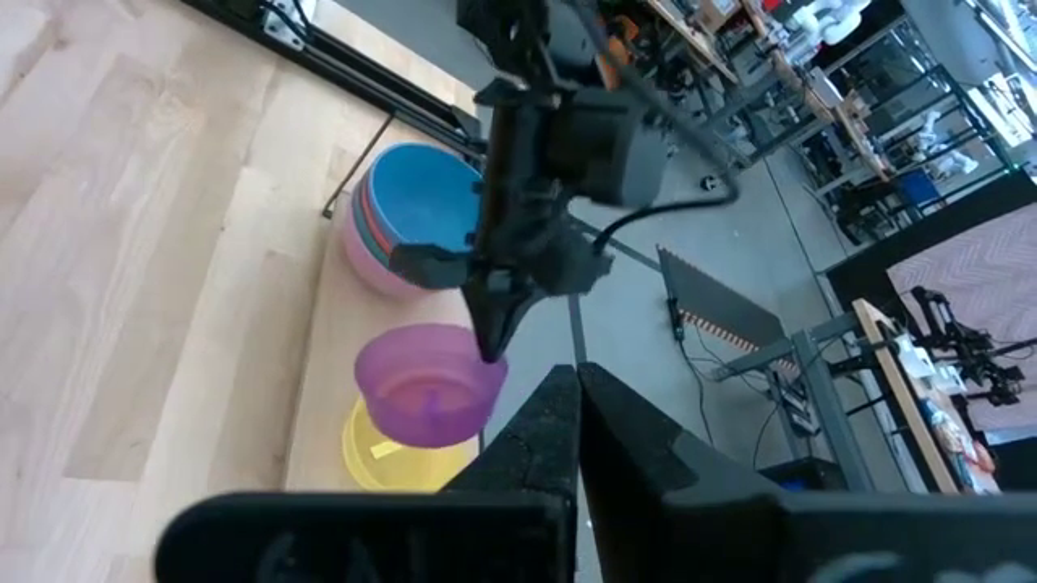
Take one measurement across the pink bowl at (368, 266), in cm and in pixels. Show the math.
True size ≈ 9.8 cm
Opposite edges: (341, 225), (407, 298)
Apparent size = √((407 − 341)² + (298 − 225)²) = 98 px
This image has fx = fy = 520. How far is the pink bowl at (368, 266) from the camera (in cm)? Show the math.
Depth = focal length × true size ÷ apparent size = 520 × 9.8 ÷ 98 = 52.0 cm
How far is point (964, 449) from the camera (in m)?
2.113
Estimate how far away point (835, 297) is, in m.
4.827
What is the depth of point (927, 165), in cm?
507.0
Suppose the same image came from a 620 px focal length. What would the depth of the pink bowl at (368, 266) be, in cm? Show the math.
Depth = focal length × true size ÷ apparent size = 620 × 9.8 ÷ 98 = 62.0 cm
